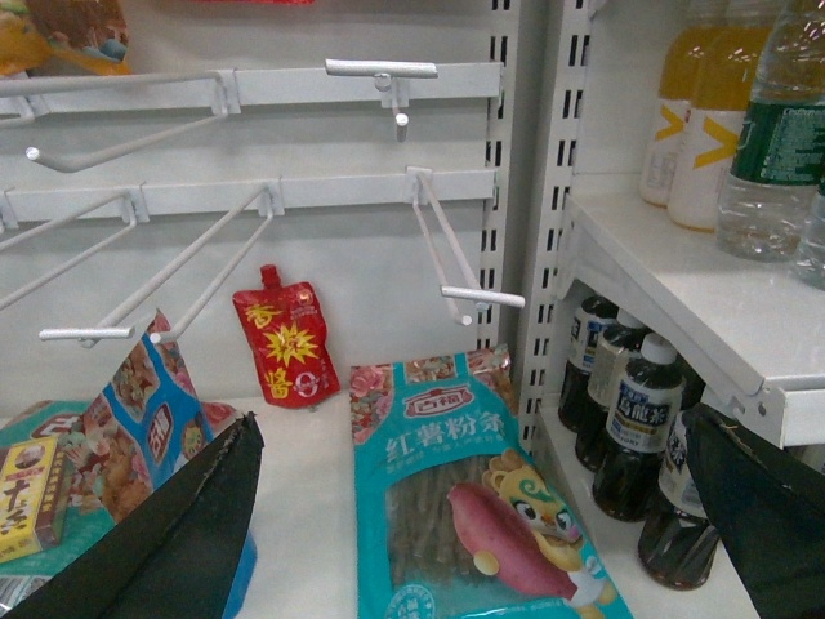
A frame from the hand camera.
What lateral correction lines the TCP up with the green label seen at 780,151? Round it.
Maybe 24cm to the right.

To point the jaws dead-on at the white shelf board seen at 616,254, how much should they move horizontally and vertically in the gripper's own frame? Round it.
You'd move 16cm to the right and 10cm down.

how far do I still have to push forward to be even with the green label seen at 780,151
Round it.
About 30cm along the axis.

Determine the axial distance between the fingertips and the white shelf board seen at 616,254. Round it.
Roughly 33cm.

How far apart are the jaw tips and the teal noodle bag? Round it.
Around 35cm, I'd say.

